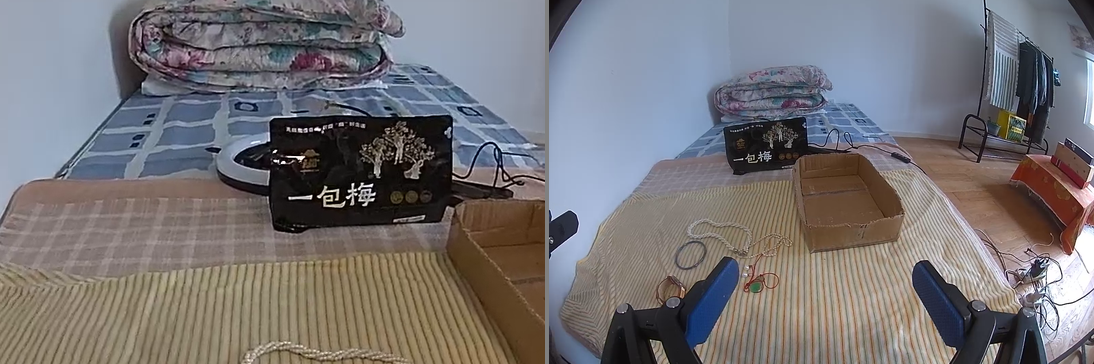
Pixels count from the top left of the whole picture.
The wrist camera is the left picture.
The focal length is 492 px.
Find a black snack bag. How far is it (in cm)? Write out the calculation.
Location: (362, 182)
Edge pixels: (357, 116), (365, 225)
Apparent size = √((365 − 357)² + (225 − 116)²) = 109 px
Physical size ≈ 13.9 cm
Depth = focal length × physical size / apparent size = 492 × 13.9 / 109 = 62.7 cm
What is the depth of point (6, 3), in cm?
62.9
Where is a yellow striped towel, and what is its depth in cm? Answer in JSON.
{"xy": [131, 354], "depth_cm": 43.6}
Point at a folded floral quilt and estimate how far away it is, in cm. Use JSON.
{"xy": [263, 31], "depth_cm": 122.2}
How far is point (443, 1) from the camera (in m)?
1.589
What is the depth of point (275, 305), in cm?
49.2
